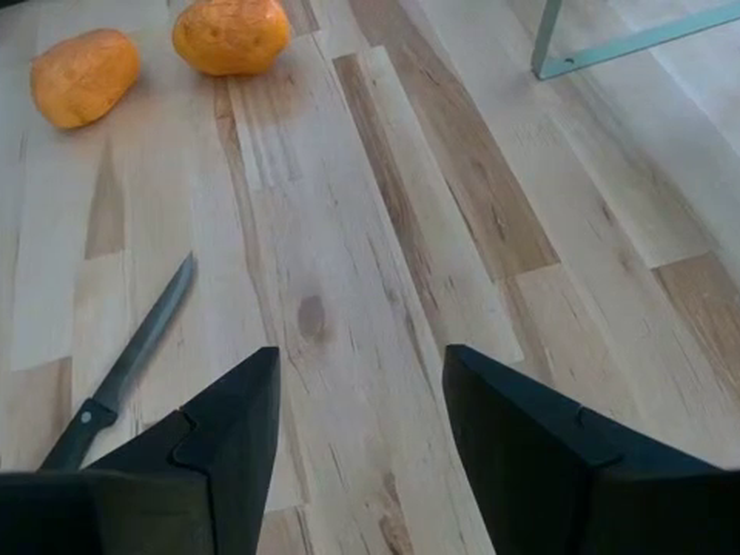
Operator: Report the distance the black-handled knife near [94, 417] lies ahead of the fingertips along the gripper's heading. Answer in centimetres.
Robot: 14.4
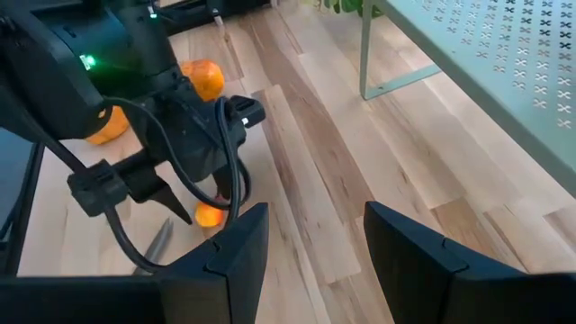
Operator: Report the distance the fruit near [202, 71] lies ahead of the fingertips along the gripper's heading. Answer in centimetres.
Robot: 30.9
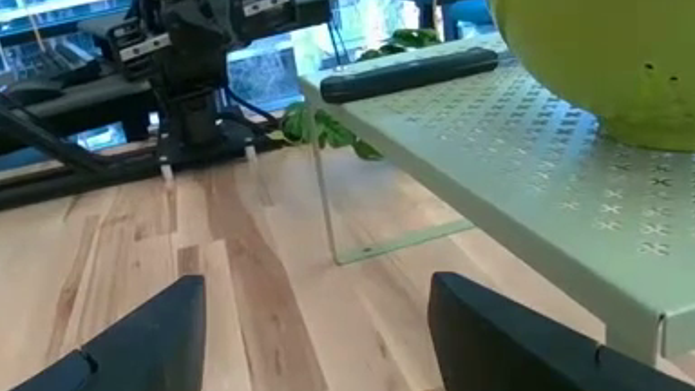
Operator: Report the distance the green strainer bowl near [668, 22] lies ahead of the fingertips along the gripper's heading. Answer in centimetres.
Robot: 6.1
